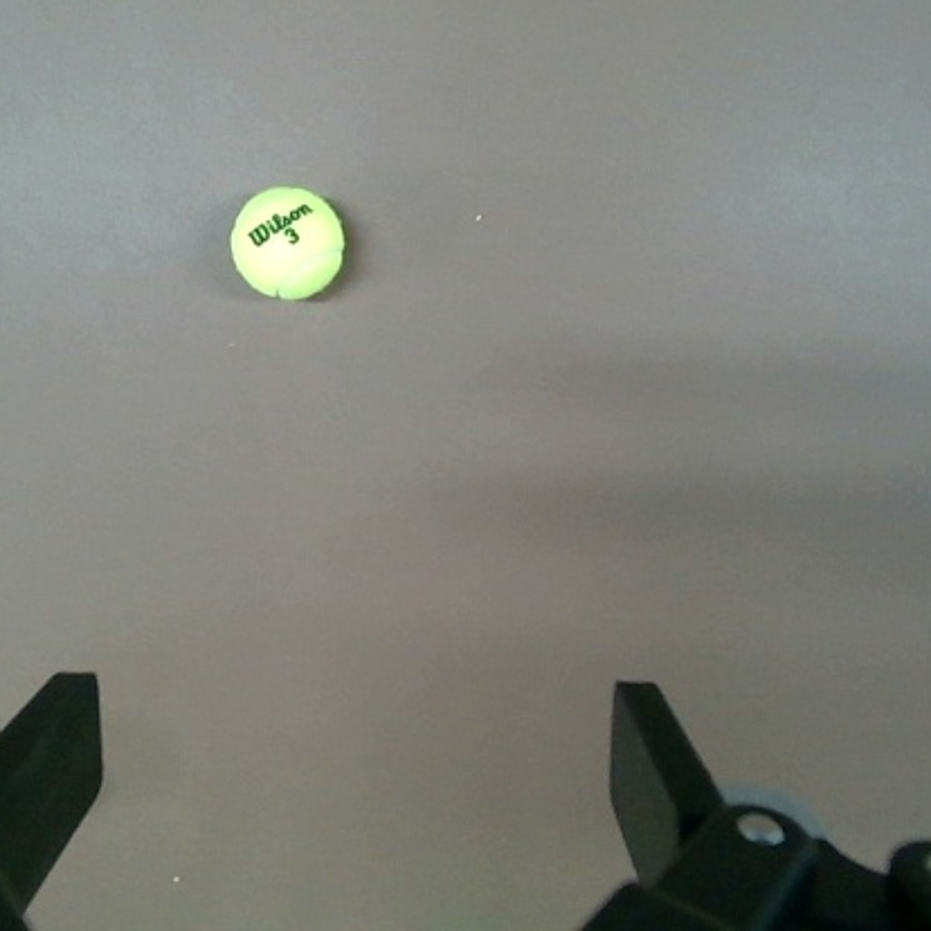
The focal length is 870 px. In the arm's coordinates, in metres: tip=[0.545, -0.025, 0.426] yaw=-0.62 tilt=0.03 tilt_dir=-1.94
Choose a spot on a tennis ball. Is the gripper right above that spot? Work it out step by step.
Tennis ball: pixel (286, 239)
Spot straight below the gripper: (392, 417)
Error right in the image ≈ -0.058 m
Error up in the image ≈ 0.116 m
Image right, in the arm's axes = (cos(yaw), sin(yaw)) = (cos(-0.62), sin(-0.62)) = (0.814, -0.581)
Image up, in the arm's axes = (-sin(yaw), cos(yaw)) = (0.581, 0.814)
Move = error right × image right + error up × image up = -0.058 × (0.814, -0.581) + 0.116 × (0.581, 0.814) = (0.020, 0.128) m
Goal = tip + move = (0.545, -0.025) + (0.020, 0.128) = (0.565, 0.103) m
Length of the move = √(0.020² + 0.128²) = 0.130 m
Lined up (within 0.02 m)? 0.130 ≥ 0.02, so no
